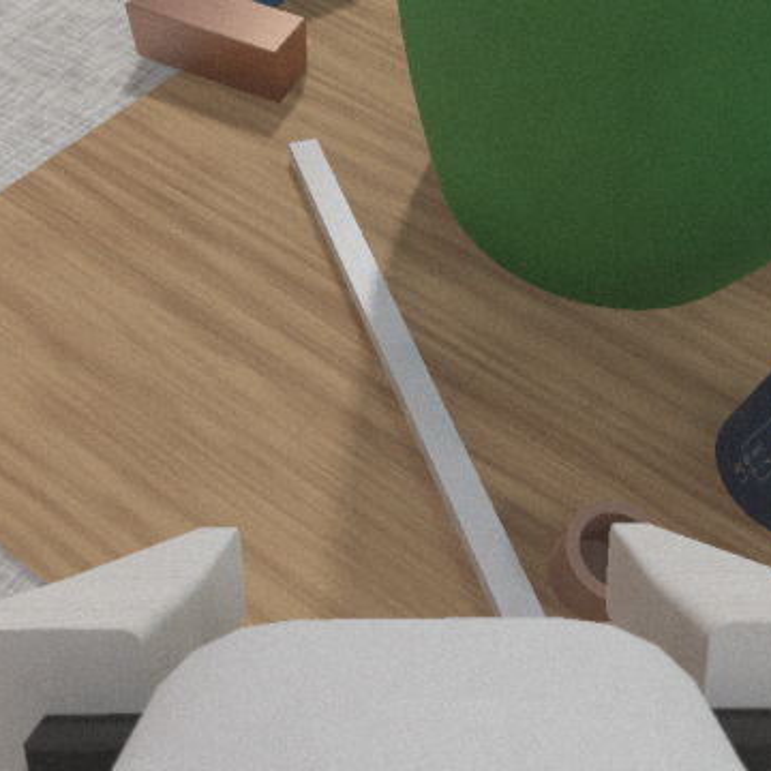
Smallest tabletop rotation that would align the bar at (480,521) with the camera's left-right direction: 69°
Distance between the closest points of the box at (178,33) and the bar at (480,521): 44 millimeters
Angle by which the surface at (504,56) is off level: 82°
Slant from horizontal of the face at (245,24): 0°
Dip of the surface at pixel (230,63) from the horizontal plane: 90°
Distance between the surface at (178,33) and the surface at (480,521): 313 millimeters
